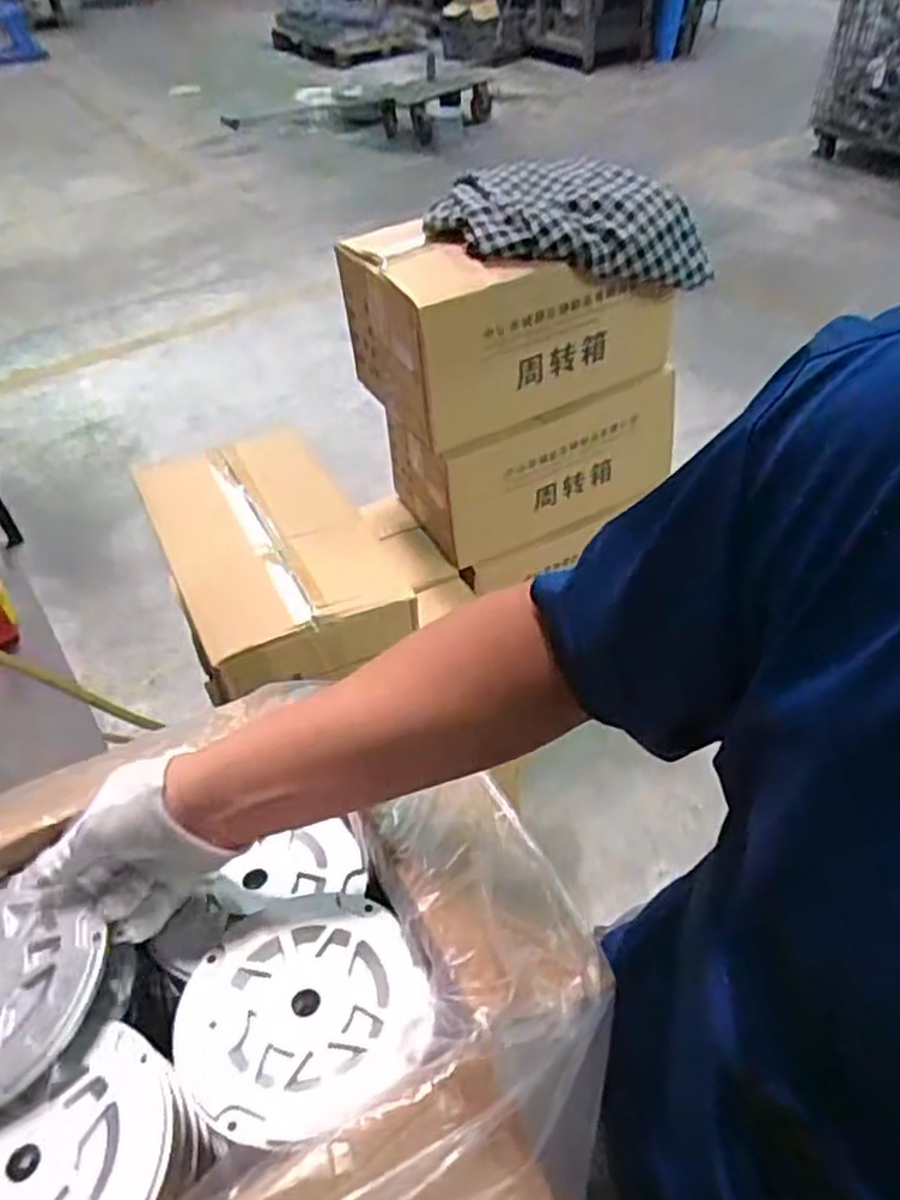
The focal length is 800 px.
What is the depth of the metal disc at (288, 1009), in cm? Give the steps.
Endpoints: (173, 1023), (433, 1023)
Real size ≈ 14.5 cm
Apparent size = 433 - 173 = 260 px
Distance from the camera = focal length × real size / apparent size = 800 × 14.5 / 260 = 44.6 cm
